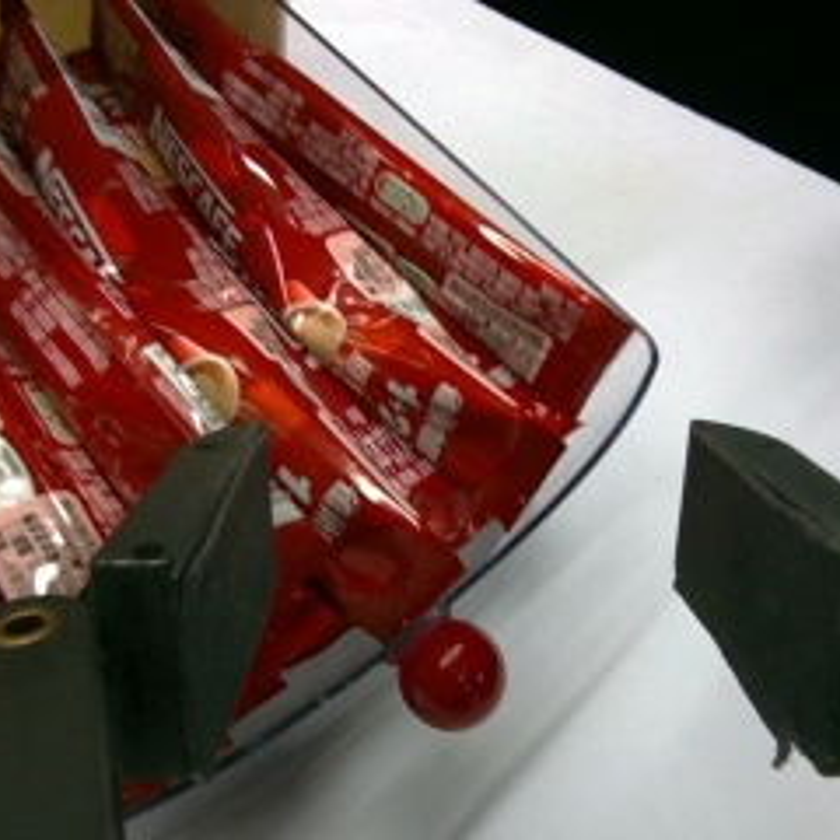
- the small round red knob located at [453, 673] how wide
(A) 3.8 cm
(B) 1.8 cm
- B
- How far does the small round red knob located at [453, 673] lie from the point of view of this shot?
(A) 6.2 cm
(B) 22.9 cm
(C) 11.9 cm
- C
